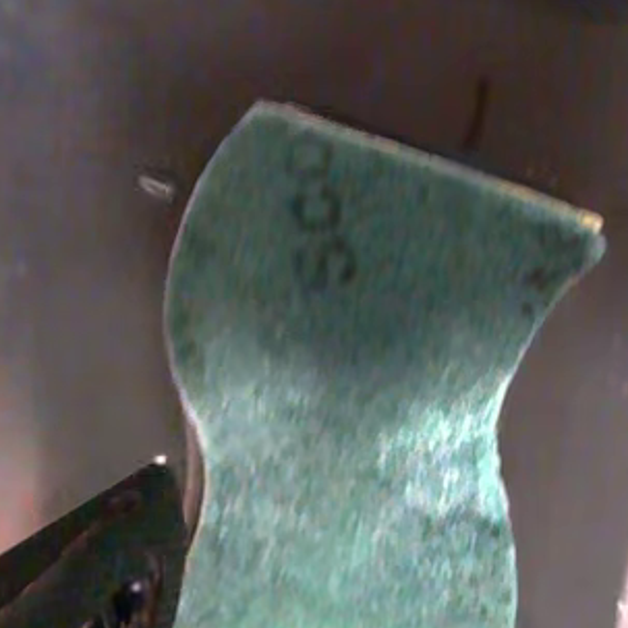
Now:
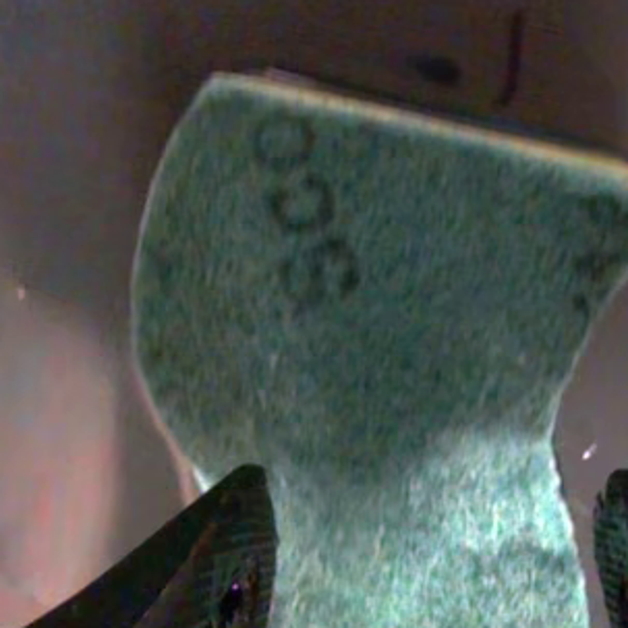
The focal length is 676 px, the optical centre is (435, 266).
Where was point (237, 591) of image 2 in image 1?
on the gripper
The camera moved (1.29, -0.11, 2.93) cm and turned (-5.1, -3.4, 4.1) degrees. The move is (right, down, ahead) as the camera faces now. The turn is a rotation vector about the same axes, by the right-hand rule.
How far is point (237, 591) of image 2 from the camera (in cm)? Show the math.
In image 1: it moves with the camera, so can't triangulate
Estimated depth ≈ 8.2 cm
